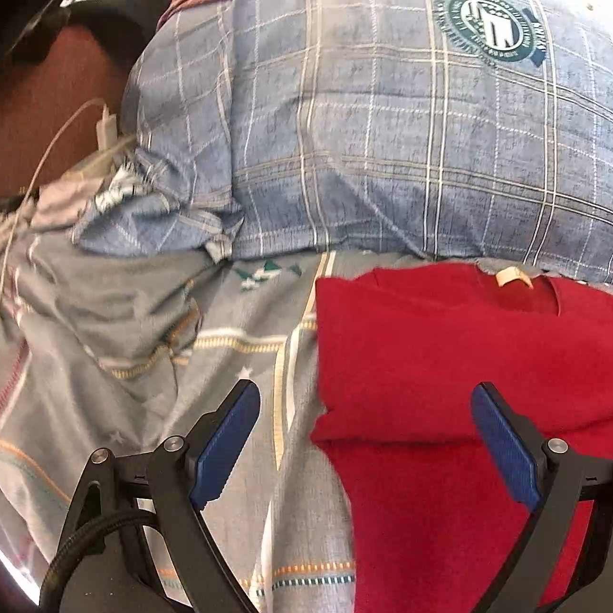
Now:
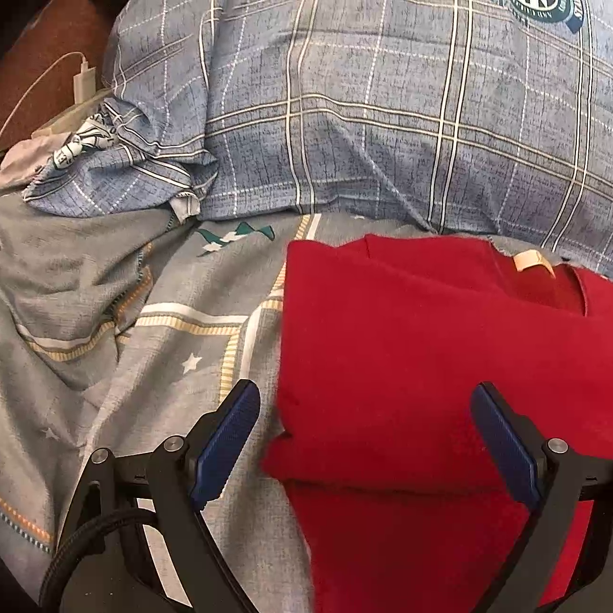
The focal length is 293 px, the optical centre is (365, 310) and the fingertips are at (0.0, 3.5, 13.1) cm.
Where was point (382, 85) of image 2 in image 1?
[377, 139]
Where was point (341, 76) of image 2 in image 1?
[344, 134]
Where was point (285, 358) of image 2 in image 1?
[321, 364]
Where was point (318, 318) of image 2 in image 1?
[344, 332]
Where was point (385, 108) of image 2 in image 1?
[381, 160]
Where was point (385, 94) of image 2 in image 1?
[380, 148]
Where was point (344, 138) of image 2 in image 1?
[350, 188]
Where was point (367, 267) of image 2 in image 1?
[377, 295]
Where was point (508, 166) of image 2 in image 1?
[486, 198]
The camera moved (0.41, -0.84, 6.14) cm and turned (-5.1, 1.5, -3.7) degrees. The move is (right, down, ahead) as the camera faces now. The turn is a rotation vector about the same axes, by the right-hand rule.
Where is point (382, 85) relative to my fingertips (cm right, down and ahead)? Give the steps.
Same point in image 1: (377, 139)
Lens distortion: too large to triangulate
Estimated depth ≈ 21.1 cm
Right of the camera ≈ 1.6 cm
Down from the camera ≈ -20.7 cm
From the fingertips = (right, down, depth) - fingertips = (1.6, -20.7, 21.1) - (0.0, 3.5, 13.1) = (1.6, -24.2, 8.0) cm
Between the fingers? no
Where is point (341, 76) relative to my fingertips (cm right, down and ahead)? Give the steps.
Same point in image 1: (344, 134)
Lens distortion: too large to triangulate
Estimated depth ≈ 20.8 cm
Right of the camera ≈ -2.2 cm
Down from the camera ≈ -21.7 cm
From the fingertips = (right, down, depth) - fingertips = (-2.2, -21.7, 20.8) - (0.0, 3.5, 13.1) = (-2.2, -25.2, 7.7) cm
Between the fingers? no
